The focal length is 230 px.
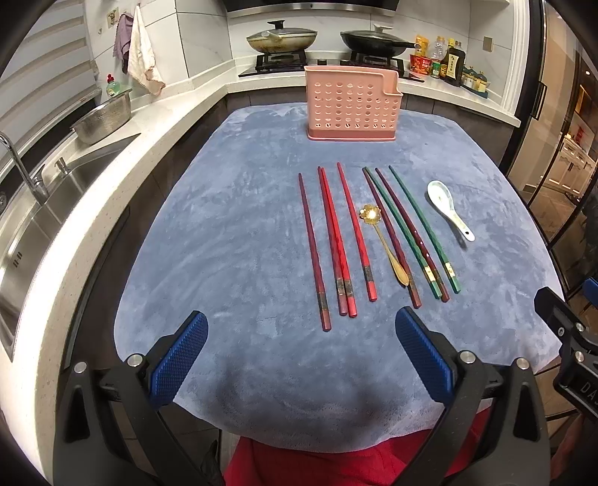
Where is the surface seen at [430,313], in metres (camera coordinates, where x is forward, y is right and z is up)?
(0.206, 0.138, -0.074)

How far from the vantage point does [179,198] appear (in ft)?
1.119

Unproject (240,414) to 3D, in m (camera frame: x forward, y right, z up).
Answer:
(0.160, -0.053, -0.155)

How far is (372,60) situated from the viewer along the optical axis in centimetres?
77.1

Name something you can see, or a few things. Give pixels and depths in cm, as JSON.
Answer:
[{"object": "flower-shaped bowl", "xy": [370, 214], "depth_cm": 27.8}, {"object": "grey-blue plush cloth", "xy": [224, 239], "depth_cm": 28.0}, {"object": "white ceramic soup spoon", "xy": [448, 209], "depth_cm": 28.2}, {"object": "perforated pink plastic utensil holder", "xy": [353, 103], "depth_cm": 35.4}]

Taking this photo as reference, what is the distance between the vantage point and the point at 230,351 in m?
0.198

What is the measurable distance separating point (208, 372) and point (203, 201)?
0.246m

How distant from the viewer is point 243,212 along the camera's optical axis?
1.010 ft

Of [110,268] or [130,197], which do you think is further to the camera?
[130,197]

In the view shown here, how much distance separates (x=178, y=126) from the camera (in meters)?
0.434

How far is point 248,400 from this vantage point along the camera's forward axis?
16.8 cm

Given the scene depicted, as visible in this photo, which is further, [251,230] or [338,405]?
[251,230]

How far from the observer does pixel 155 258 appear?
269mm

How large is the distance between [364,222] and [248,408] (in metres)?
0.250

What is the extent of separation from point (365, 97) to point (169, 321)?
17.97 inches

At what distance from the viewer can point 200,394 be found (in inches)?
6.68

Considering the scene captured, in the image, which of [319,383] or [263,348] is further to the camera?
[263,348]

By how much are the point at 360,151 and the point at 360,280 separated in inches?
10.34
